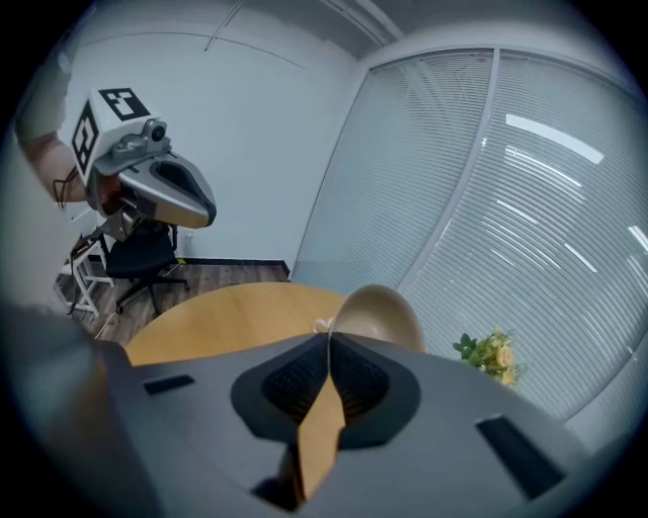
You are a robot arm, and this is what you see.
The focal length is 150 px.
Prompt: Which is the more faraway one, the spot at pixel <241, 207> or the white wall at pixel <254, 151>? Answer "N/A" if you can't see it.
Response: spot at pixel <241, 207>

